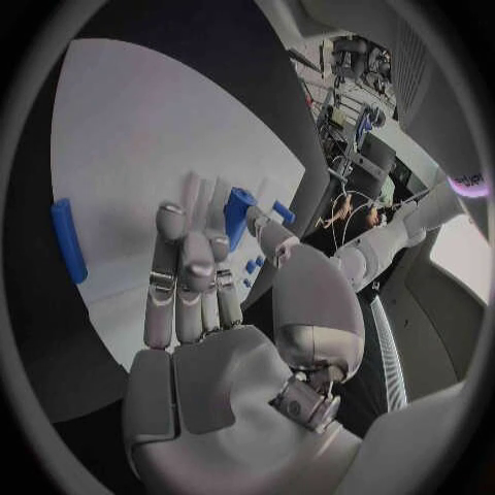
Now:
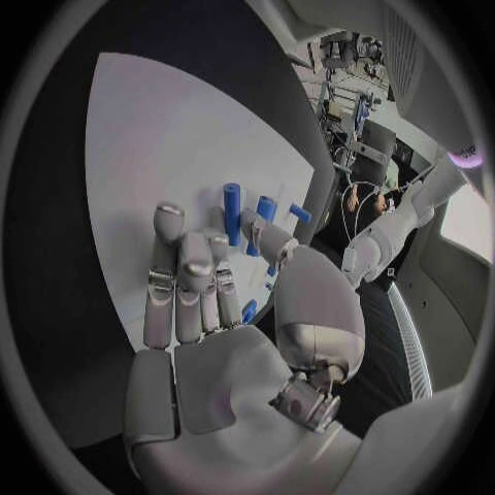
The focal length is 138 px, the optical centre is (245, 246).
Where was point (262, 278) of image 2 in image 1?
[240, 275]
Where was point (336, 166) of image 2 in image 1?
[331, 173]
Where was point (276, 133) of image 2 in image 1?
[263, 125]
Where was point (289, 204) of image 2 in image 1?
[272, 202]
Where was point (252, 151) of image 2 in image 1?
[231, 140]
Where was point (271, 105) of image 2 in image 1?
[260, 95]
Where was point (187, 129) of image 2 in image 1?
[156, 111]
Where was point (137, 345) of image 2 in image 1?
[104, 326]
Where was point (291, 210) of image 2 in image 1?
[274, 208]
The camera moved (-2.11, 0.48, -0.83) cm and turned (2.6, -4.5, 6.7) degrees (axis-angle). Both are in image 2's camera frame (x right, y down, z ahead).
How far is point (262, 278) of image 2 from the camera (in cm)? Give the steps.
Same point in image 1: (240, 275)
Lens distortion: too large to triangulate
Estimated depth ≈ 32.7 cm
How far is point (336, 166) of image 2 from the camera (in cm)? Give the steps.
Same point in image 1: (331, 173)
Lens distortion: too large to triangulate
Estimated depth ≈ 94.2 cm
